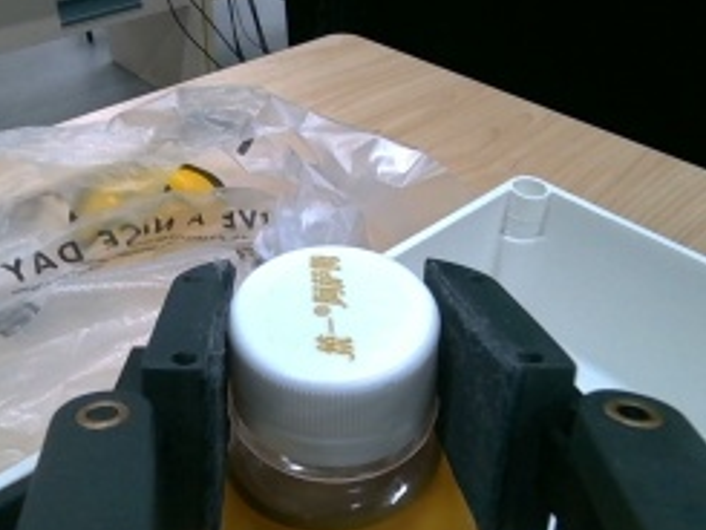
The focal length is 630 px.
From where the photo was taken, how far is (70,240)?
0.334 metres

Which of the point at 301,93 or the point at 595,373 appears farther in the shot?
the point at 301,93

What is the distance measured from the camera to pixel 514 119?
54.5cm

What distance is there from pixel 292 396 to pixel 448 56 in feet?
5.179

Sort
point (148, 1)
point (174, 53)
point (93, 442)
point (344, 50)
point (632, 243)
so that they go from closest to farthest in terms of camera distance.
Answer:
1. point (93, 442)
2. point (632, 243)
3. point (344, 50)
4. point (148, 1)
5. point (174, 53)

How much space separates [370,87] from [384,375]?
1.735ft

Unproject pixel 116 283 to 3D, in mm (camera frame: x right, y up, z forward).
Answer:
(-80, -6, 203)

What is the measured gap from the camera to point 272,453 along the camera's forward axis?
8.2cm

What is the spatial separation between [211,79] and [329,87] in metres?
0.112

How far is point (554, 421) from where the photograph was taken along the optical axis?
2.98 inches

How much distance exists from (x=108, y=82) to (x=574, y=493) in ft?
6.935

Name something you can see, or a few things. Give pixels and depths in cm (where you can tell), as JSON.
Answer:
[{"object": "bag", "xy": [10, 260], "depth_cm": 31.2}, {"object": "white cap", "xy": [335, 335]}]

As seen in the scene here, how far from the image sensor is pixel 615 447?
65 millimetres

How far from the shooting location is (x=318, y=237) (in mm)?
346

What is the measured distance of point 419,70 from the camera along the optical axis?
61.3 centimetres

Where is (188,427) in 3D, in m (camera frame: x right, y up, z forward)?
(-0.019, -0.019, 0.069)

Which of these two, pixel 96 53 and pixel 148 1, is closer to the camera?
pixel 148 1

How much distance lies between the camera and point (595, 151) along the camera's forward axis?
509 millimetres
